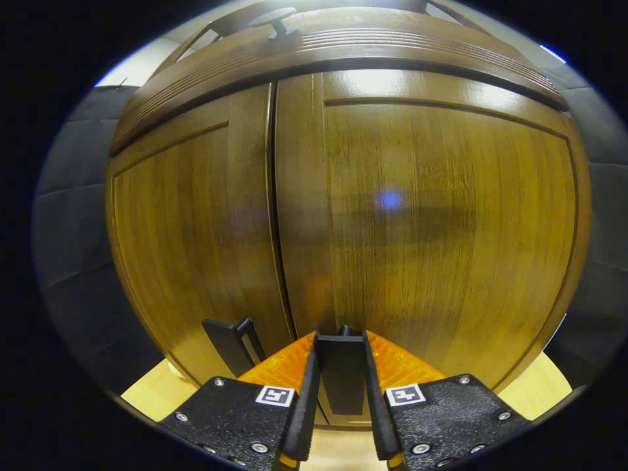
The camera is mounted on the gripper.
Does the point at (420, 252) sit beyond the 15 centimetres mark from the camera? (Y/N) N
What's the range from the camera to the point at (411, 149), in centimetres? approx. 9.9 centimetres
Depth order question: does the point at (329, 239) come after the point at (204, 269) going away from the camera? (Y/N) N
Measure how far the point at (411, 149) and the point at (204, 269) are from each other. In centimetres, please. approx. 17.3 centimetres
